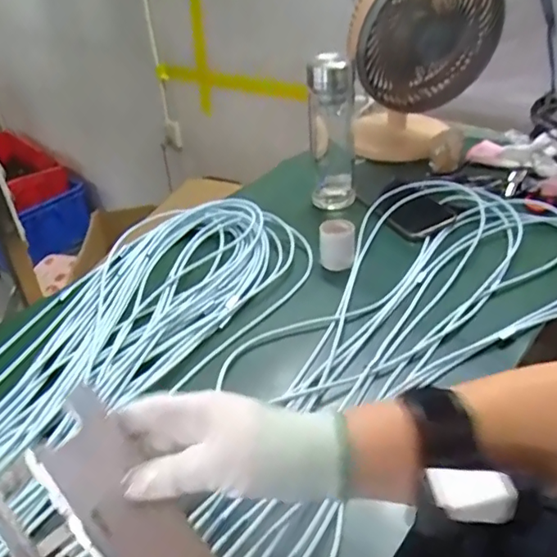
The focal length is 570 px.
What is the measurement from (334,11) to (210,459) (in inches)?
44.77

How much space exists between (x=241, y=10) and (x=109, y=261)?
102.2cm

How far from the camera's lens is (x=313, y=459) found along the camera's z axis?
12.74 inches

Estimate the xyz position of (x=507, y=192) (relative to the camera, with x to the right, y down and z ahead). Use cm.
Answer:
(35.2, -13.3, 87.3)

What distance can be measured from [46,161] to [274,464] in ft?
7.901

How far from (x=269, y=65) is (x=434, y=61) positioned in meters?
0.649

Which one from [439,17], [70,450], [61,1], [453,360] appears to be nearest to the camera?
[70,450]

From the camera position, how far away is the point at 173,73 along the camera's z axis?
5.832ft

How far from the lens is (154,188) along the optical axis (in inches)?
82.33

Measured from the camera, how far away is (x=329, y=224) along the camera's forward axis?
711 mm

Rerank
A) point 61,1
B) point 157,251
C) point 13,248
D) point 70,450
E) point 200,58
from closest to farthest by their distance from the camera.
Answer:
point 70,450
point 157,251
point 13,248
point 200,58
point 61,1

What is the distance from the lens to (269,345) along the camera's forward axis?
616 mm

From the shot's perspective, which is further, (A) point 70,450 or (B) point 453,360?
(B) point 453,360

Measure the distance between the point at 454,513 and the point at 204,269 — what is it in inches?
19.37

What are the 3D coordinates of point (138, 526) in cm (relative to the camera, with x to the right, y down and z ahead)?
(-8.5, 15.1, 34.5)

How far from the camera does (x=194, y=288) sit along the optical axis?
69.9 cm

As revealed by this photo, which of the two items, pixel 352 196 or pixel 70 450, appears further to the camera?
pixel 352 196

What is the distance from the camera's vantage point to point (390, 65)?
939 mm

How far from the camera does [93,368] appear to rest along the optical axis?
57.5 cm

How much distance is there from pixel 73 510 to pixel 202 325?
31.4 centimetres

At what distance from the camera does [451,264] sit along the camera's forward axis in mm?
715

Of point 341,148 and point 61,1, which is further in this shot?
point 61,1

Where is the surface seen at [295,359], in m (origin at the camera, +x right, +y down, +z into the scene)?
(0.018, 0.088, 0.616)
